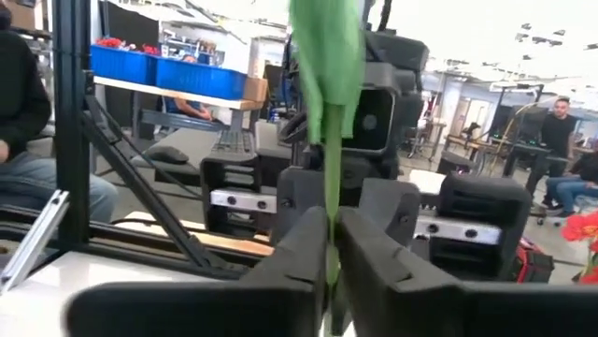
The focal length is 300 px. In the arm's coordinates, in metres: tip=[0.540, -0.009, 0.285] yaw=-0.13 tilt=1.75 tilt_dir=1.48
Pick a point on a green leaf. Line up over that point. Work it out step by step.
Green leaf: pixel (326, 65)
Where the gripper would land: (333, 220)
Offset right in the image ≈ -0.012 m
Offset up in the image ≈ -0.008 m (measured parallel to the ground, though from here the point appears above the landing spot)
Image right, in the arm's axes = (cos(yaw), sin(yaw)) = (cos(-0.13), sin(-0.13)) = (0.992, -0.130)
Image up, in the arm's axes = (-sin(yaw), cos(yaw)) = (0.130, 0.992)
Move = offset right * image right + offset up * image up = -0.012 * (0.992, -0.130) + (-0.008) * (0.130, 0.992) = (-0.013, -0.006) m
Goal = tip + move = (0.540, -0.009) + (-0.013, -0.006) = (0.527, -0.015) m
Distance to move = sqrt((-0.013)^2 + (-0.006)^2) = 0.014 m
Lined up already (within 0.02 m)? 0.014 < 0.02, so yes
